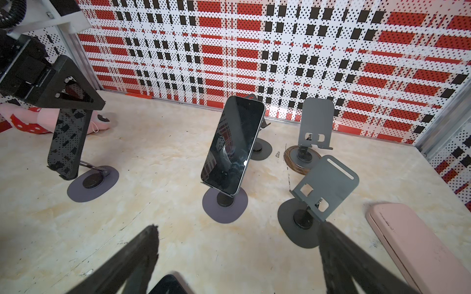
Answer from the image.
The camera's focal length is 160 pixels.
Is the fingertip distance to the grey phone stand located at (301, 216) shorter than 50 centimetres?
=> Yes.
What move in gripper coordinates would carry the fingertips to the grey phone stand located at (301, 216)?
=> Right 11.5 centimetres, down 15.3 centimetres and forward 14.3 centimetres.
